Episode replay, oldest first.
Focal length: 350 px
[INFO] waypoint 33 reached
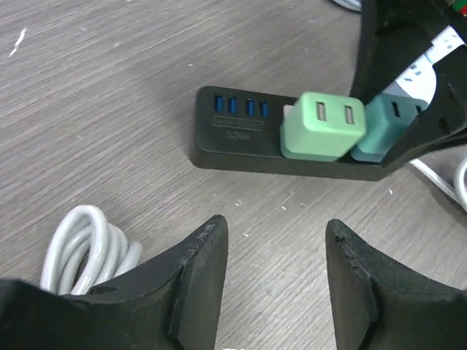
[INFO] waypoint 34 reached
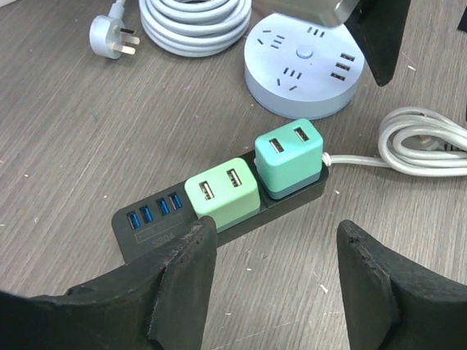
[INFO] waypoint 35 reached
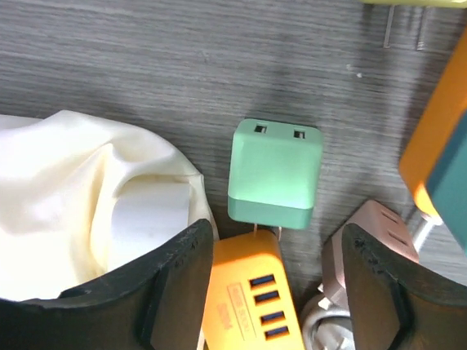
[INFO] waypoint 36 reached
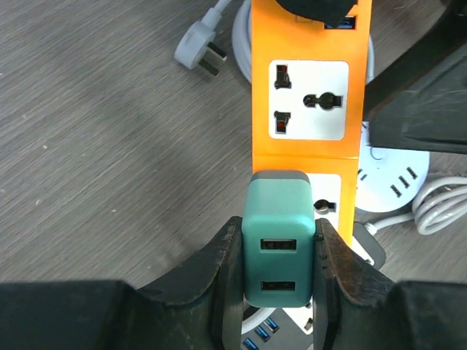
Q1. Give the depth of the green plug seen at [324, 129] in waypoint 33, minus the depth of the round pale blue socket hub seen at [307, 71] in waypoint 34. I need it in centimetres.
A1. -10.7

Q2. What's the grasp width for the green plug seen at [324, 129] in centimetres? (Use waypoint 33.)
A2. 5.1

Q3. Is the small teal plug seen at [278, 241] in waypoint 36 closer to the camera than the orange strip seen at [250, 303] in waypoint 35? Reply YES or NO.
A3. YES.

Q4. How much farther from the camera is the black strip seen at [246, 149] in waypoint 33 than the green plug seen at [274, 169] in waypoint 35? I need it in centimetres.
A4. 7.2

